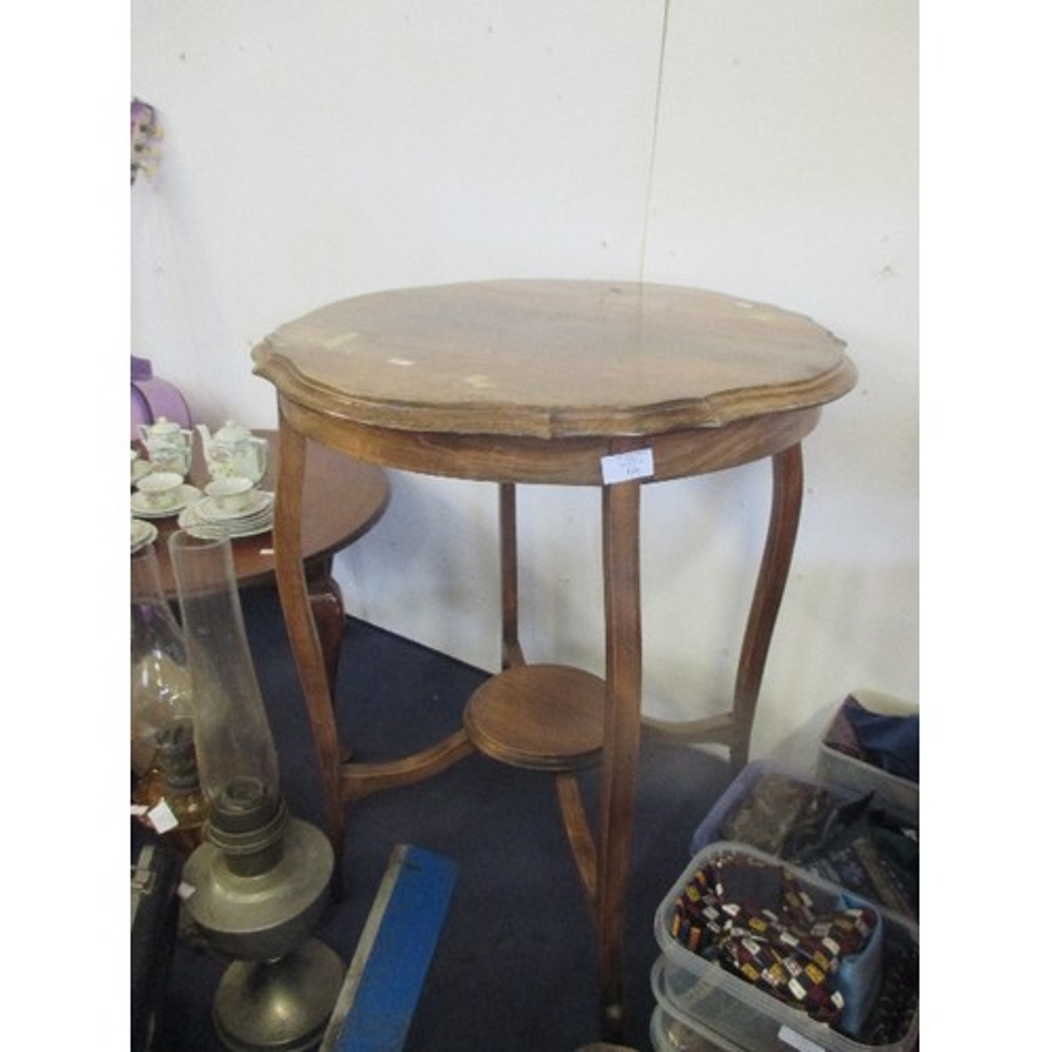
**What's the distance between the plastic storage box located at (x=823, y=865) and the stacked saucer located at (x=228, y=518)?**
roughly 1.01 m

**What's the range from the camera to the white saucer located at (x=224, y=527)?**
roughly 1.72 m

**How long is the white saucer located at (x=224, y=527) please?**
roughly 0.14 m

**What depth would a depth sensor at the camera report for the plastic storage box located at (x=823, y=865)?**
roughly 1.59 m

**How long is the stacked saucer located at (x=228, y=518), measured along its longest visible side?**
roughly 0.14 m

